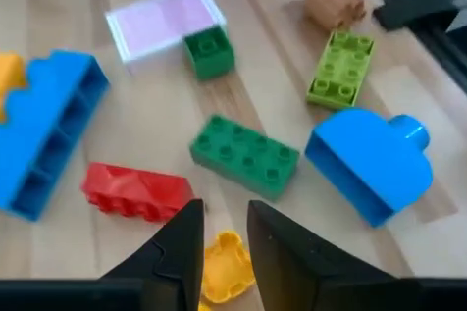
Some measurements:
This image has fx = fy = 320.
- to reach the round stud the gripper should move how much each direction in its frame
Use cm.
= 11.6 right, 0.8 up, 8.5 forward
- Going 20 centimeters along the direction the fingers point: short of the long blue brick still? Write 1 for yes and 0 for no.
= 0
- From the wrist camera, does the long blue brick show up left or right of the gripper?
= left
